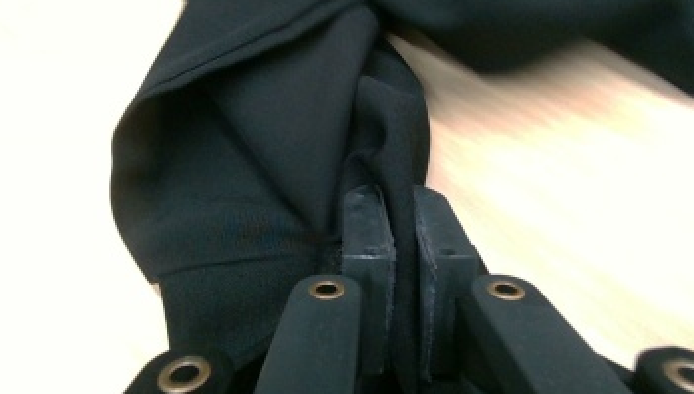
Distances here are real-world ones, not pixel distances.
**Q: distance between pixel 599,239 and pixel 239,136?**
11.6cm

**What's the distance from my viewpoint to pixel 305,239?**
11.4cm

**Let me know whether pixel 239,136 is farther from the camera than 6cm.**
yes

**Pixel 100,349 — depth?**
13.3cm

